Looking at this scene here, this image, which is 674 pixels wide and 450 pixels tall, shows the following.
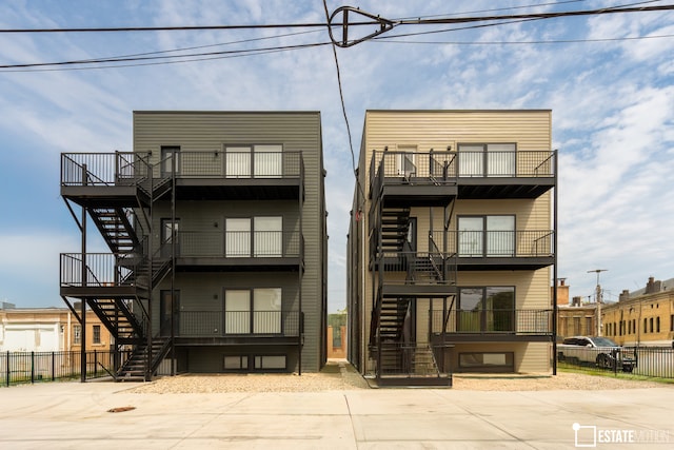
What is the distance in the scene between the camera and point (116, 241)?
749 inches

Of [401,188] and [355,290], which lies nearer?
[401,188]

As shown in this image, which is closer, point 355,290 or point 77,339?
point 355,290

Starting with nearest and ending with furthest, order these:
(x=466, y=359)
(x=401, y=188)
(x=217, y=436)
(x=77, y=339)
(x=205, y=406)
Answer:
(x=217, y=436) → (x=205, y=406) → (x=401, y=188) → (x=466, y=359) → (x=77, y=339)

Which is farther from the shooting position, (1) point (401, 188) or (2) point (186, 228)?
(2) point (186, 228)

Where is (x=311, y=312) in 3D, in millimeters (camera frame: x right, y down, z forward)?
(-1089, 3690, 19641)

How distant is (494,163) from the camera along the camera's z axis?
19719mm

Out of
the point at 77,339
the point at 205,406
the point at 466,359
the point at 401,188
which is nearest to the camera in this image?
the point at 205,406

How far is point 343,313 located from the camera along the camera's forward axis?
52.4 m

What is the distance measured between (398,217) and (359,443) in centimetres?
1066

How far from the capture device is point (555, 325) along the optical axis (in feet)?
57.8

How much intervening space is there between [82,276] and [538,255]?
17.6 m

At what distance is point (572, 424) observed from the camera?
944 centimetres

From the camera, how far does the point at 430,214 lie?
18.5 m

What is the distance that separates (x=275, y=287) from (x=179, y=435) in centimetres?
1118

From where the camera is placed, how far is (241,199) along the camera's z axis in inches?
784

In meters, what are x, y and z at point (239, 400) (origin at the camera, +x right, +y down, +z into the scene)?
(-2.59, 4.67, 12.35)

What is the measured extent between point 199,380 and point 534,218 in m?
14.9

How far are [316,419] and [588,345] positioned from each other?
67.1 ft

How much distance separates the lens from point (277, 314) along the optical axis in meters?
19.4

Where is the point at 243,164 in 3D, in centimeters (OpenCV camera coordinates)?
(-396, -255, 1977)

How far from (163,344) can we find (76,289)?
367cm

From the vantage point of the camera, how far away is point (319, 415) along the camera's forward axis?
403 inches
